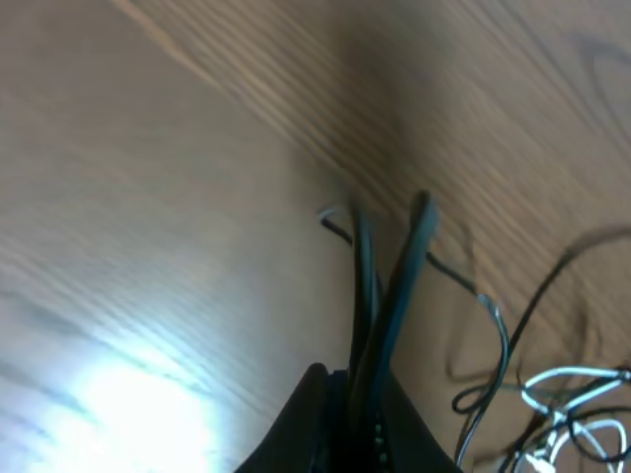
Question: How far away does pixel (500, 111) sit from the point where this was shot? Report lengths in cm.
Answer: 36.3 cm, roughly.

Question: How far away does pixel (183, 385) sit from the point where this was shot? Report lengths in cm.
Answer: 31.0 cm, roughly.

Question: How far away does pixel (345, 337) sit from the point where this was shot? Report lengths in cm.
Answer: 33.3 cm, roughly.

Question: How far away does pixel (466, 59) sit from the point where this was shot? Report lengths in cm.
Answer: 35.8 cm, roughly.

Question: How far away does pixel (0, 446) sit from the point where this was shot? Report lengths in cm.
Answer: 29.0 cm, roughly.

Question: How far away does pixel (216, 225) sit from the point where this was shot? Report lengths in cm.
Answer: 31.6 cm, roughly.

